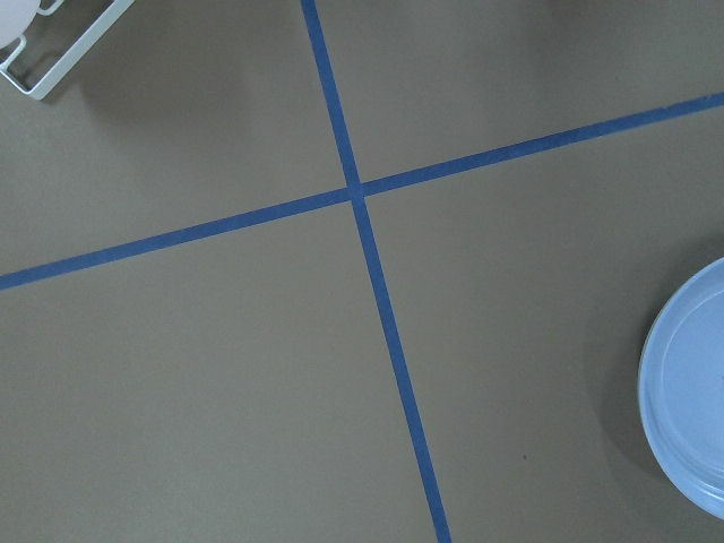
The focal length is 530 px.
Query: Estimate the true distance between the surface at (283, 391) and the surface at (220, 87). Answer in cm. Round it. Leave out the unit.
Result: 22
Query: Estimate the true distance between the surface at (510, 481) and the surface at (80, 403). Answer in cm. Round it. Leave out the unit.
Result: 32
Query: Estimate the true distance between the surface at (401, 420) and the surface at (454, 121). Answer in cm. Round it. Leave out the unit.
Result: 22
Query: What's the z-distance of the surface at (454, 121) from the camera (cm)? Round it. Leave out the unit.
Result: 38
Query: Give me the depth of the surface at (283, 391). Answer in cm. Round it. Leave out the unit.
Result: 38
Query: What's the range from the camera to the surface at (510, 481) (cm)? Round it. Leave out the unit.
Result: 39
